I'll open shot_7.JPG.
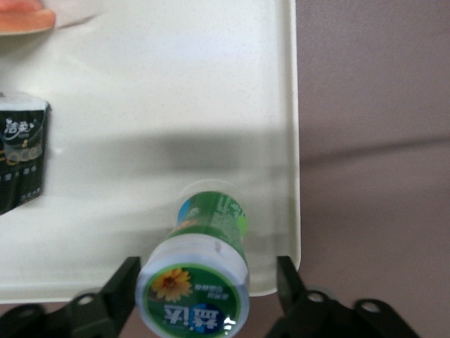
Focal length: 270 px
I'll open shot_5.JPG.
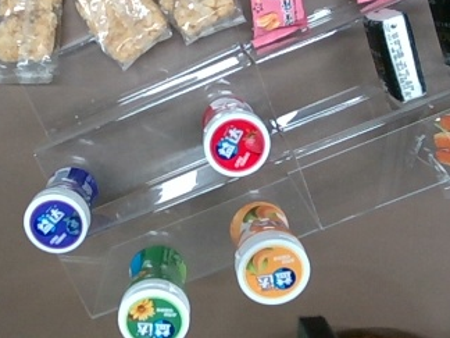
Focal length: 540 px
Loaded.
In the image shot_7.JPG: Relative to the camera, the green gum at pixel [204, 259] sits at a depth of 4.6 inches.
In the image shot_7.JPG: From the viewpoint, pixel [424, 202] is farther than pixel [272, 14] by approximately 1.1 inches.
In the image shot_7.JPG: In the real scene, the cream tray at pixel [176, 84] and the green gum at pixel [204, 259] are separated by 4.5 inches, point to point.
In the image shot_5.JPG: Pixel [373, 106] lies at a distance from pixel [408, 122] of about 1.7 inches.
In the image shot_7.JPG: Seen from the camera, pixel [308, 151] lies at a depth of 7.4 inches.
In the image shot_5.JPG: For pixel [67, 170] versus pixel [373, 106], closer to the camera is pixel [67, 170].
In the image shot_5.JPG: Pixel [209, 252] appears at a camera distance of 25.5 inches.
